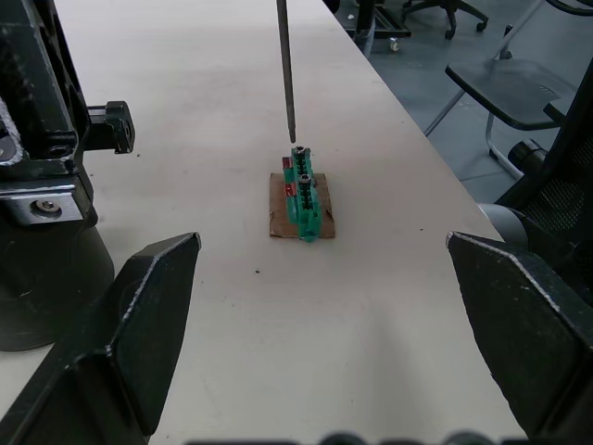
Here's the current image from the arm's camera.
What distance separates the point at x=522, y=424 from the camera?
70mm.
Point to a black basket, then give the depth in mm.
I can't tell, because I don't see any black basket.
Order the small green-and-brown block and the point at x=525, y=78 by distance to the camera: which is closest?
The small green-and-brown block, I think.
